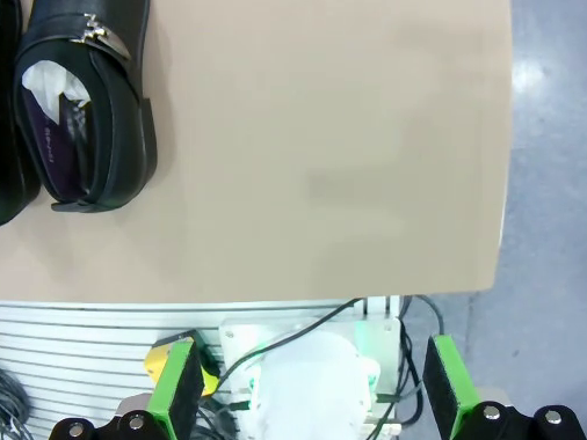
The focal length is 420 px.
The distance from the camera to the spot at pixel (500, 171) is 327 mm.
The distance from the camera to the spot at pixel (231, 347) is 553 mm.
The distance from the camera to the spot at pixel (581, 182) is 1181 mm.
